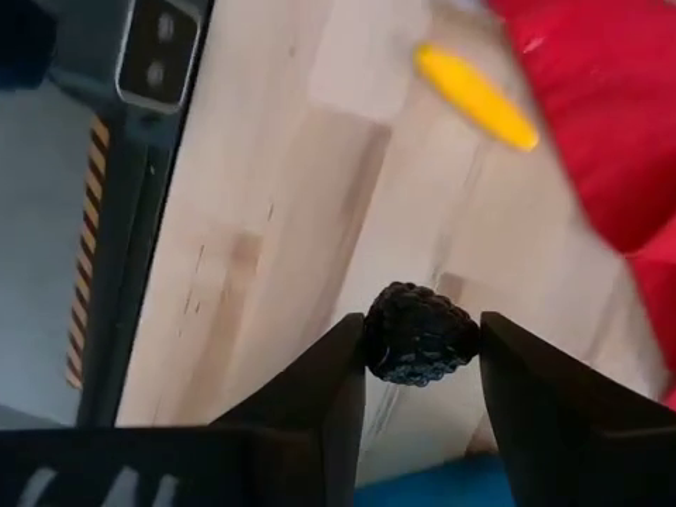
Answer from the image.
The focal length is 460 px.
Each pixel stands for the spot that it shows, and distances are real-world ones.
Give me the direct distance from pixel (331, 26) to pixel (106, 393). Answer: 22.0 centimetres or so.
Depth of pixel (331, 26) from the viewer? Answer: Roughly 20.4 centimetres from the viewpoint.
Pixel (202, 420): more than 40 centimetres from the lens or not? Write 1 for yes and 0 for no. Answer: 0
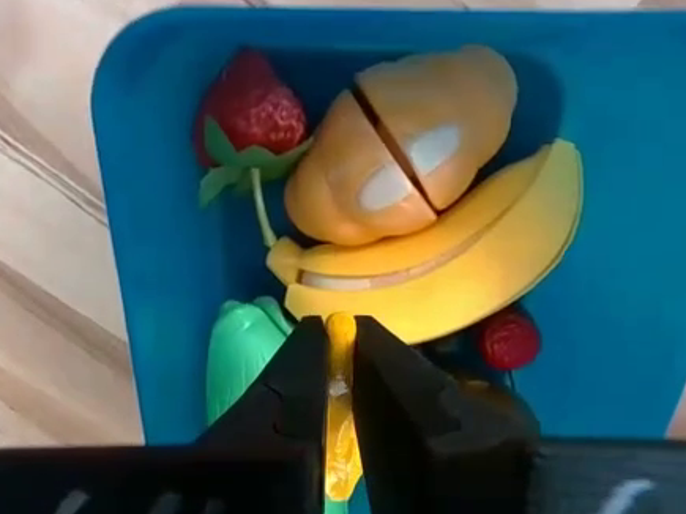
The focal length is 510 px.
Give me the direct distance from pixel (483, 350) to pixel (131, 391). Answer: 13.5 centimetres or so.
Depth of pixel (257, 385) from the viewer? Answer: Roughly 7.3 centimetres from the viewpoint.
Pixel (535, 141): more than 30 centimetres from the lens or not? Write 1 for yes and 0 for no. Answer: 0
